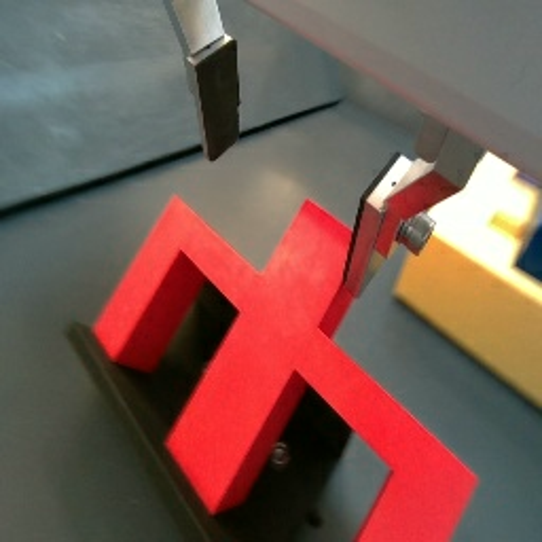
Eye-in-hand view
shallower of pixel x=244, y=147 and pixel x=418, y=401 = Pixel x=418, y=401.
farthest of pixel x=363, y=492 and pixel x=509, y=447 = Pixel x=509, y=447.
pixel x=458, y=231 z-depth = 0.237 meters.
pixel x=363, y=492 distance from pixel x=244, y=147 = 0.313 meters.
